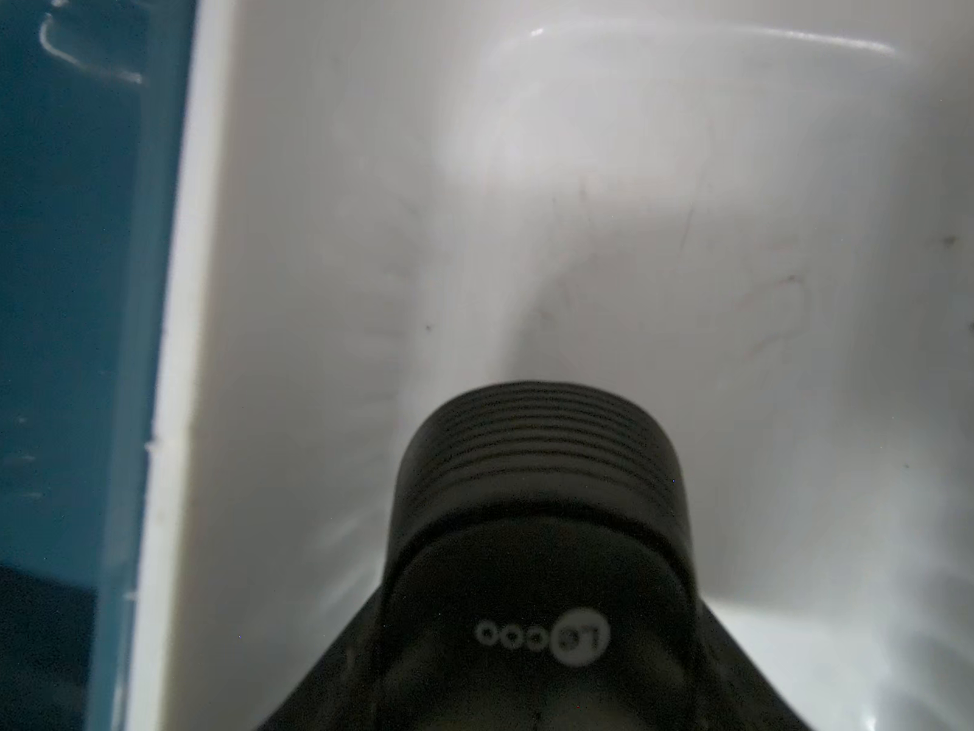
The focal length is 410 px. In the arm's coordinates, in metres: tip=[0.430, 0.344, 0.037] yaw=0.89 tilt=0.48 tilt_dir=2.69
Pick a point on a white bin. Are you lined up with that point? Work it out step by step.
White bin: pixel (788, 219)
Where the gripper would land: (548, 559)
Error right in the image ≈ 0.059 m
Error up in the image ≈ 0.085 m
Image right, in the arm's axes = (cos(yaw), sin(yaw)) = (cos(0.89), sin(0.89)) = (0.629, 0.777)
Image up, in the arm's axes = (-sin(yaw), cos(yaw)) = (-0.777, 0.629)
Move = error right × image right + error up × image up = 0.059 × (0.629, 0.777) + 0.085 × (-0.777, 0.629) = (-0.029, 0.099) m
New position = tip + move = (0.430, 0.344) + (-0.029, 0.099) = (0.401, 0.443) m
Distance to move = √((-0.029)² + 0.099²) = 0.103 m
Lined up (within 0.02 m)? 0.103 ≥ 0.02, so no
